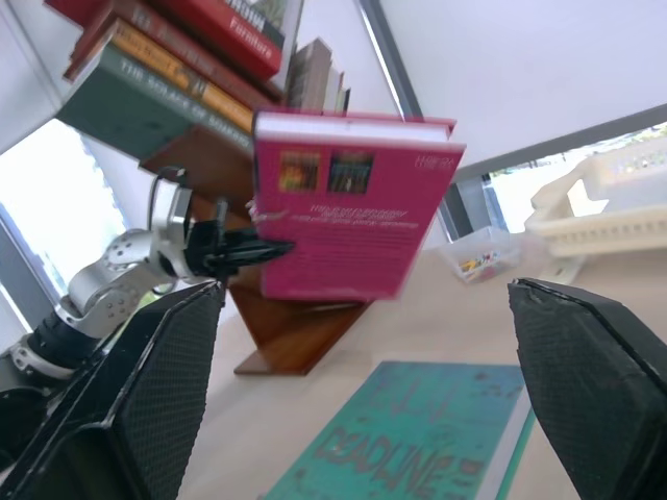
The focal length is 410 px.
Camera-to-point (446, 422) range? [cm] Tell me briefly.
Close to 33.4 centimetres.

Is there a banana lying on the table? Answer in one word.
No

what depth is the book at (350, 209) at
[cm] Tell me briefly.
Estimated at 38.2 centimetres.

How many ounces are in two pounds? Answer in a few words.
32 ounces

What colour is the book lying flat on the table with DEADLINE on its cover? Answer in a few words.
Teal green

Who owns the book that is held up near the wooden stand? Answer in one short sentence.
I can't tell from the photo who owns it.

